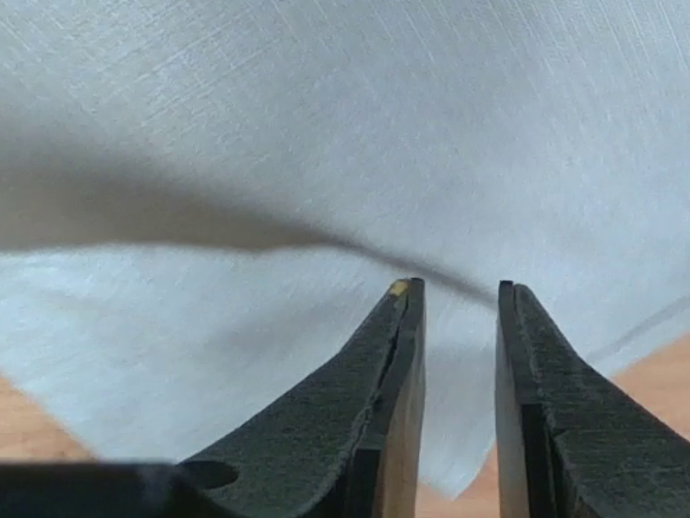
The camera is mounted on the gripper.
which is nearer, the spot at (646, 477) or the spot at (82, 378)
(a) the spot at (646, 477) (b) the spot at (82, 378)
a
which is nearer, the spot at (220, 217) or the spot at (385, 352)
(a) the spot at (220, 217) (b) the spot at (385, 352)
b
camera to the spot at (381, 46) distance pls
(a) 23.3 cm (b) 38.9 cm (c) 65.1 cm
a
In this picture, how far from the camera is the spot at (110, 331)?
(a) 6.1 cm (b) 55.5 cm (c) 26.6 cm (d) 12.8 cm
c
